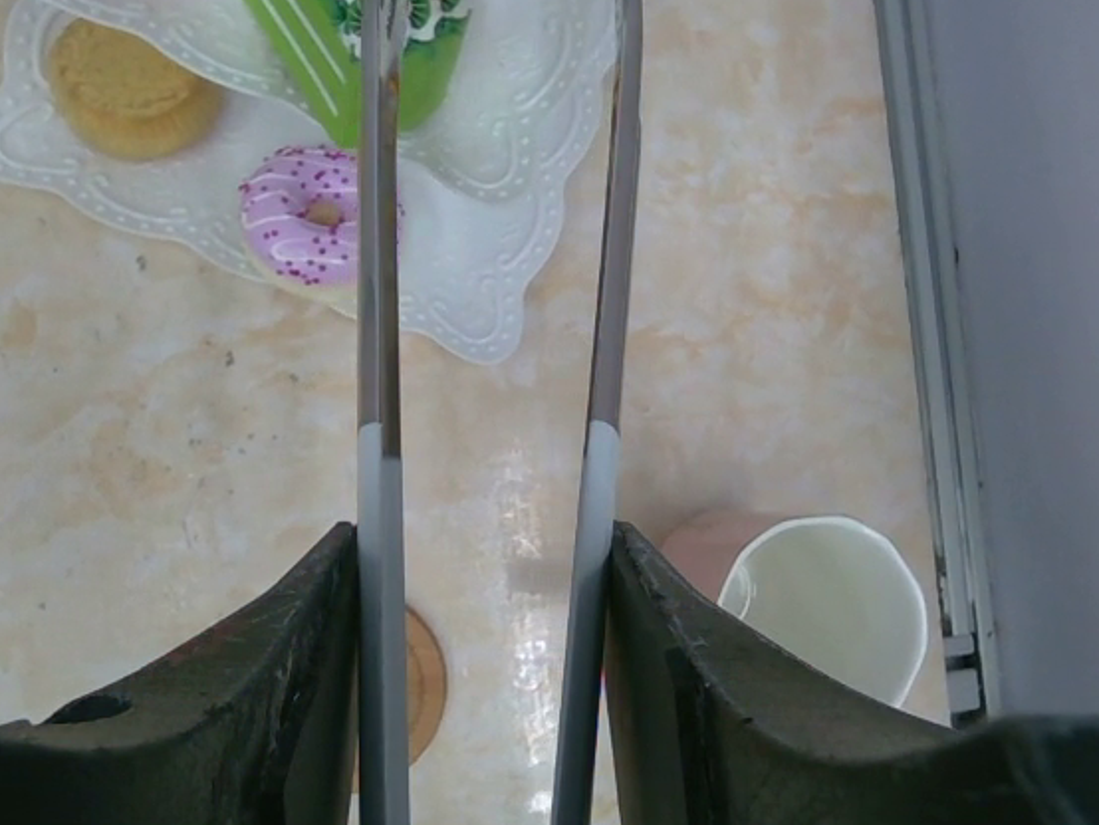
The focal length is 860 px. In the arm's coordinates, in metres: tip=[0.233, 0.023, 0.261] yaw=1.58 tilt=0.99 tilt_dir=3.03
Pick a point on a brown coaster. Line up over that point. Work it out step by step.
Brown coaster: pixel (427, 669)
Spot straight below the gripper: (403, 519)
Error right in the image ≈ 0.011 m
Error up in the image ≈ -0.067 m
Image right, in the arm's axes = (cos(yaw), sin(yaw)) = (cos(1.58), sin(1.58)) = (-0.009, 1.000)
Image up, in the arm's axes = (-sin(yaw), cos(yaw)) = (-1.000, -0.009)
Move = error right × image right + error up × image up = 0.011 × (-0.009, 1.000) + (-0.067) × (-1.000, -0.009) = (0.067, 0.012) m
New position = tip + move = (0.233, 0.023) + (0.067, 0.012) = (0.300, 0.035) m
Length of the move = √(0.067² + 0.012²) = 0.068 m
Lined up before the move (within 0.02 m)? 0.068 ≥ 0.02, so no
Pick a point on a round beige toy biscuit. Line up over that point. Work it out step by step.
Round beige toy biscuit: pixel (135, 104)
Spot straight below the gripper: (403, 519)
Error right in the image ≈ -0.113 m
Error up in the image ≈ 0.166 m
Image right, in the arm's axes = (cos(yaw), sin(yaw)) = (cos(1.58), sin(1.58)) = (-0.009, 1.000)
Image up, in the arm's axes = (-sin(yaw), cos(yaw)) = (-1.000, -0.009)
Move = error right × image right + error up × image up = -0.113 × (-0.009, 1.000) + 0.166 × (-1.000, -0.009) = (-0.165, -0.114) m
New position = tip + move = (0.233, 0.023) + (-0.165, -0.114) = (0.068, -0.091) m
Length of the move = √((-0.165)² + (-0.114)²) = 0.201 m
Lined up before the move (within 0.02 m)? 0.201 ≥ 0.02, so no
